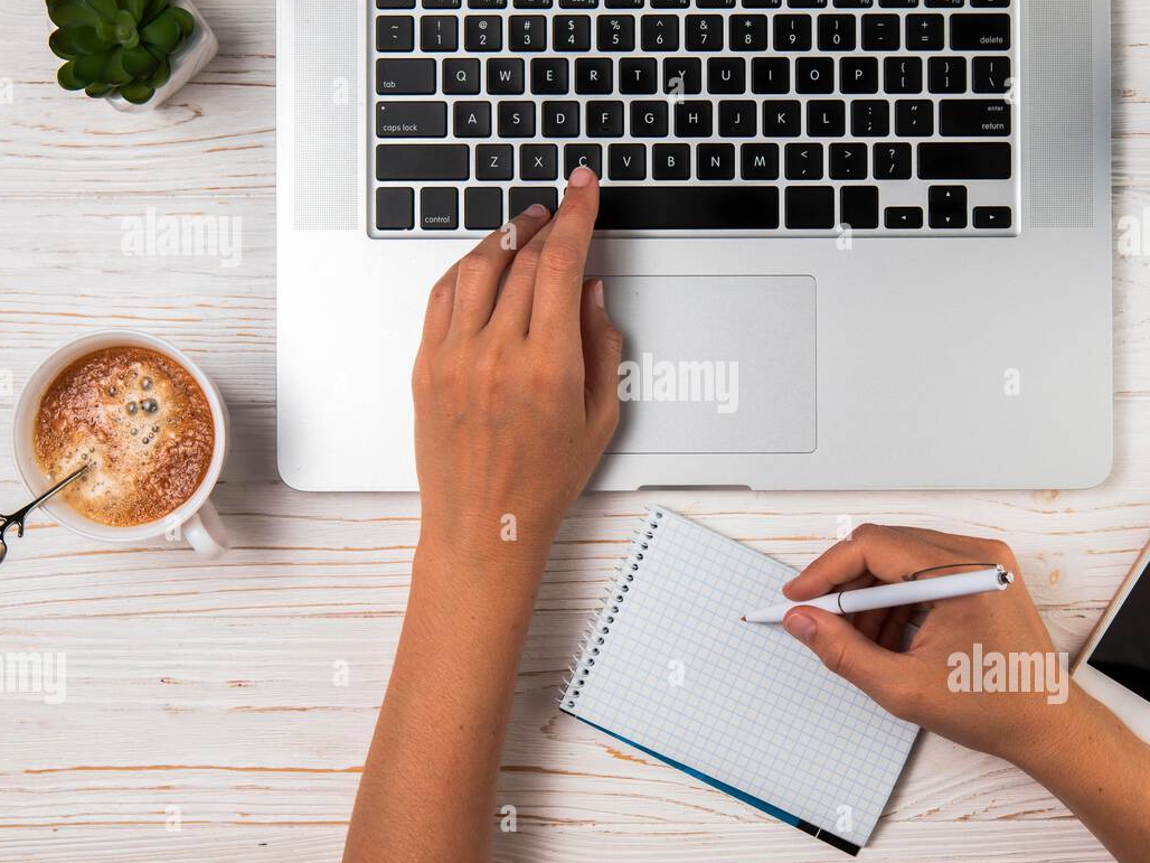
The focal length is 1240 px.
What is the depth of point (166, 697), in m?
0.561
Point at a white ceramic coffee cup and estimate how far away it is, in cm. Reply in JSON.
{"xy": [167, 526], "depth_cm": 51.0}
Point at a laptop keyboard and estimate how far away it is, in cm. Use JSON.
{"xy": [697, 108], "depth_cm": 53.8}
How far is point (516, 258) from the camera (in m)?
0.527
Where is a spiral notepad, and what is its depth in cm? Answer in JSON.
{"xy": [732, 685], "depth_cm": 55.6}
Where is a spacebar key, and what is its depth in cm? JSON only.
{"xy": [687, 208], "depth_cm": 53.7}
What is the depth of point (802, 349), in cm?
54.1
